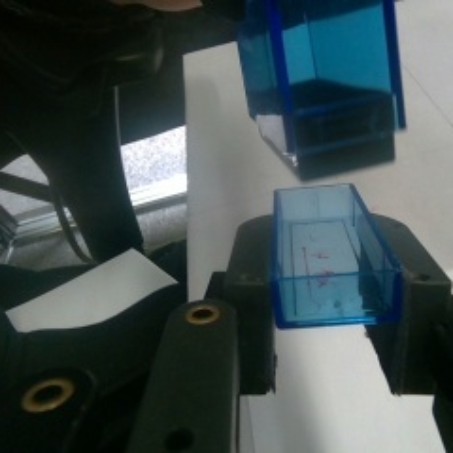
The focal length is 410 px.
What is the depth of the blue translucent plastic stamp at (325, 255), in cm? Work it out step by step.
Physical span ~ 2.5 cm
Edges: (274, 258), (391, 253)
Span in pixels = sqrt((391 - 274)**2 + (258 - 253)**2) = 117 px
Distance from the camera = focal length * physical span / span in pixels = 410 * 2.5 / 117 = 8.8 cm
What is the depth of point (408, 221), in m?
0.244
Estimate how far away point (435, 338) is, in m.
0.075
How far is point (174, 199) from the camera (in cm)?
129.7
